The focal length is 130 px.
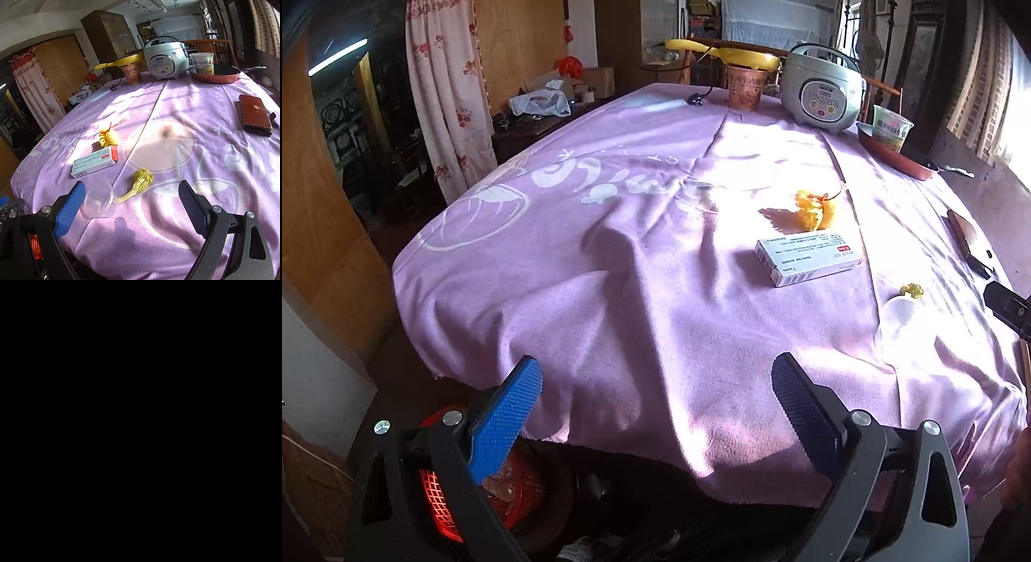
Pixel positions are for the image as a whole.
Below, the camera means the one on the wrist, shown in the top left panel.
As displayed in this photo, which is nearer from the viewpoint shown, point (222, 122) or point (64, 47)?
point (222, 122)

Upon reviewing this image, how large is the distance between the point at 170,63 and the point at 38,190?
647 millimetres

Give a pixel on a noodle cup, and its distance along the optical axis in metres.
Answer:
(203, 63), 0.429 metres

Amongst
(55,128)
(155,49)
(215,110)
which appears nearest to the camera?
(215,110)

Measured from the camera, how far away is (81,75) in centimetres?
221.2

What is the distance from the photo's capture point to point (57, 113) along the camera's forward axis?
5.813 feet

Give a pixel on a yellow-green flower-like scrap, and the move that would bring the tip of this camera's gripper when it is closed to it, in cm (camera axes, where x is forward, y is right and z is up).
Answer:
[142,180], offset (7.5, 1.1, -2.1)

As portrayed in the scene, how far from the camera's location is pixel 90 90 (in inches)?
77.77

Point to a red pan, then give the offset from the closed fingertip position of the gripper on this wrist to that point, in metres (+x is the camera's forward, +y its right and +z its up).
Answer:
[215,77], offset (0.277, 0.295, 0.281)

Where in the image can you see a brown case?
[254,115]

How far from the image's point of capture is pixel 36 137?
8.991ft

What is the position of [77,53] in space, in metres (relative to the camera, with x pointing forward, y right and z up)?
(2.023, -1.207, 1.742)

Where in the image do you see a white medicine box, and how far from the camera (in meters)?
(95, 164), 0.253 meters

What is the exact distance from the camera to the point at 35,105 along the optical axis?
1428mm

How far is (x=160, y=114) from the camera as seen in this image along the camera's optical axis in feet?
1.168

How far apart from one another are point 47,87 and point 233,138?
7.284ft

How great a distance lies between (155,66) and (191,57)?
0.170m

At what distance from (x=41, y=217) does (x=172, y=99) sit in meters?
0.432

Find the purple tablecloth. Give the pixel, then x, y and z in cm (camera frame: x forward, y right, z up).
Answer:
[196, 133], at (25.9, 11.7, 1.4)

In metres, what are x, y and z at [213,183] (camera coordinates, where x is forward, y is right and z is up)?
(0.168, 0.110, -0.062)

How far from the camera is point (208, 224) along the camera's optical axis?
60 millimetres

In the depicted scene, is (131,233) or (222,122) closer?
(131,233)

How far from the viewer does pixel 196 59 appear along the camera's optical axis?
1.422 ft
